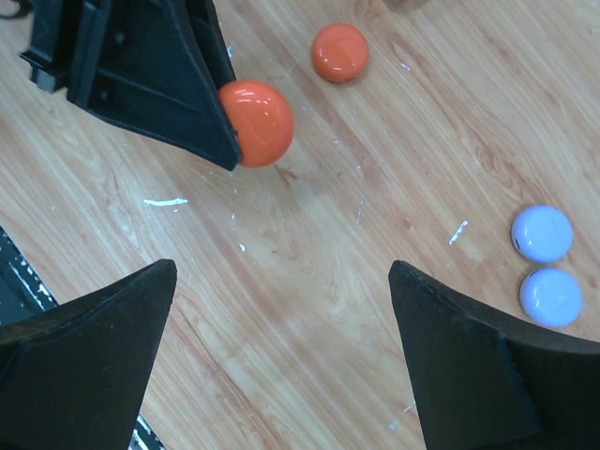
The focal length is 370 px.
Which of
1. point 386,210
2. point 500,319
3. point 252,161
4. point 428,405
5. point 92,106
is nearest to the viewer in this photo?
point 500,319

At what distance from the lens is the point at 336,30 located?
306mm

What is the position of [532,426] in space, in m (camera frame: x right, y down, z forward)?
(0.042, 0.036, 0.064)

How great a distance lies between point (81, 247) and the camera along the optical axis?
0.927ft

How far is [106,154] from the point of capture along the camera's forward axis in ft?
0.959

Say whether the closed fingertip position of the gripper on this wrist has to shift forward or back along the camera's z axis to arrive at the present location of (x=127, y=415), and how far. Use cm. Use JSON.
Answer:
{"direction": "back", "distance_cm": 3.9}

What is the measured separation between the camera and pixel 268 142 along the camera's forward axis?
199mm

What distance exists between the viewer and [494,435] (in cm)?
7.5

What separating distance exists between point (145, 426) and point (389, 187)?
0.891 feet

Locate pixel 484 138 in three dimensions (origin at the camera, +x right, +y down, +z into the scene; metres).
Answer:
(0.171, -0.077, 0.331)

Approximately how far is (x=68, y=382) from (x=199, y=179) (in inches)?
9.07

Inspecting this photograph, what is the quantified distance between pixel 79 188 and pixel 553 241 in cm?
39.2

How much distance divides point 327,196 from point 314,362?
0.446ft

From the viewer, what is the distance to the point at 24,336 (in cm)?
7.3

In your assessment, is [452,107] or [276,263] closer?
[276,263]

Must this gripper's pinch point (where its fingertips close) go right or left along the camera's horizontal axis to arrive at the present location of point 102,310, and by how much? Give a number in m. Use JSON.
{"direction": "left", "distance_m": 0.045}

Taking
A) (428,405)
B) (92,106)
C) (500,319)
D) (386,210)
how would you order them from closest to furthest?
1. (500,319)
2. (428,405)
3. (92,106)
4. (386,210)

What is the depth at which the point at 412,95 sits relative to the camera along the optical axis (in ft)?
1.075

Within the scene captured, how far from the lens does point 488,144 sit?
13.02 inches

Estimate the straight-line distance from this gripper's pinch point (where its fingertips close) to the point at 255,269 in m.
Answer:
0.150

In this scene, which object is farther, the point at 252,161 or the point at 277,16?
the point at 277,16

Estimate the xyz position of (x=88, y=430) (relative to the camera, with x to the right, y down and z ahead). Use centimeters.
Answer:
(-5.2, 5.1, 8.9)

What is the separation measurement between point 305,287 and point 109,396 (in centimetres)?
20.8

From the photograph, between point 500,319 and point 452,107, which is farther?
point 452,107

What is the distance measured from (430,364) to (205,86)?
0.151 m

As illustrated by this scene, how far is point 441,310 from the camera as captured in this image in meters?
0.098

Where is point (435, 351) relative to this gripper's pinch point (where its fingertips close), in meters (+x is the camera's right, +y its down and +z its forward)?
(0.045, 0.017, -0.047)
